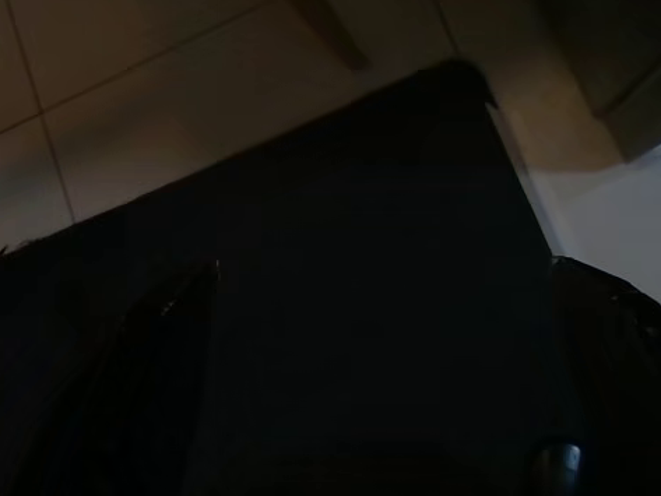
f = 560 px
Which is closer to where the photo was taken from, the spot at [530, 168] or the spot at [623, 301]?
The spot at [623, 301].

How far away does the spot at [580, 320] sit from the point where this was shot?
Around 3.7 in.

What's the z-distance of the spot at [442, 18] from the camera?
Around 26.0 in.

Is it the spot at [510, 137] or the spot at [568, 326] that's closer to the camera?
The spot at [568, 326].

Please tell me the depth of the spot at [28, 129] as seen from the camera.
Around 31.4 in.

